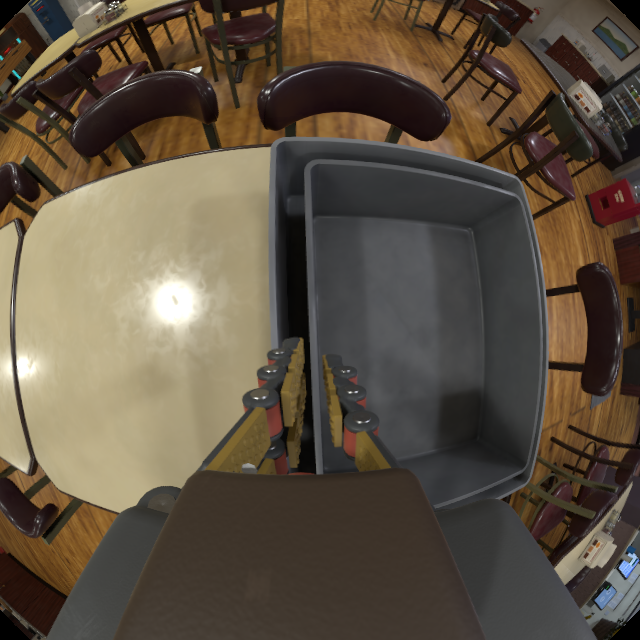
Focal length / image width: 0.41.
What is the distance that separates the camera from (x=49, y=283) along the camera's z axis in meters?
0.33

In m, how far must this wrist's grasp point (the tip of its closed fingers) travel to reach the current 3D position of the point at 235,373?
0.24

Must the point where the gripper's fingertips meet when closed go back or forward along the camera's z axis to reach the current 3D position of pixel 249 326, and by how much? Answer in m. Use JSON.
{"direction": "forward", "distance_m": 0.205}

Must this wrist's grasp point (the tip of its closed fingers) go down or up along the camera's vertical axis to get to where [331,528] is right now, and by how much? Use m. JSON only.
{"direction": "up", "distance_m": 0.016}

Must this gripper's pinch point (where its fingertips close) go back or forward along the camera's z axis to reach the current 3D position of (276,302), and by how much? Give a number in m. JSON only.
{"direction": "forward", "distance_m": 0.082}

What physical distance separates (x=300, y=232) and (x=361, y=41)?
2404mm

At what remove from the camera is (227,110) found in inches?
44.31

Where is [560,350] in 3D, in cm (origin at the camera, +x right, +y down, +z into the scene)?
(171.8, 21.8, 128.6)

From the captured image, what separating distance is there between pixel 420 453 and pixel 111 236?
2.193ft

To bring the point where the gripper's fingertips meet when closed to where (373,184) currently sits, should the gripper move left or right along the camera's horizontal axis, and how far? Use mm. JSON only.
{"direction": "right", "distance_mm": 72}

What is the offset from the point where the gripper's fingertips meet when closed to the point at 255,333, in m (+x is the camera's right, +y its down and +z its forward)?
(-0.090, -0.018, 0.205)

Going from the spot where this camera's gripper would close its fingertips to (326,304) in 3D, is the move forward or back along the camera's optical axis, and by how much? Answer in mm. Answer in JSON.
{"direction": "forward", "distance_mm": 210}

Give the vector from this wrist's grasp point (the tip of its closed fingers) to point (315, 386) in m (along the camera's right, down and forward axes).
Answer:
(0.000, 0.026, 0.078)

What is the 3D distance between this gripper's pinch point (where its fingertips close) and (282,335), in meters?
0.13

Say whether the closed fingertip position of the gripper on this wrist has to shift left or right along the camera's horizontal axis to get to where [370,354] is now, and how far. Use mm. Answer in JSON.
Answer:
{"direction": "right", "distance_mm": 79}

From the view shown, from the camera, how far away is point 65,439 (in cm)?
31.7

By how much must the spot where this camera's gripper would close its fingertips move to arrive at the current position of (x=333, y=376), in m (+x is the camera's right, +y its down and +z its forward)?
(0.012, -0.004, -0.013)

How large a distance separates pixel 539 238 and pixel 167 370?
83.22 inches

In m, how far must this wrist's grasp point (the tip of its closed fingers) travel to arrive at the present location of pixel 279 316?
0.12

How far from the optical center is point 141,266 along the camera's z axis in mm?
355
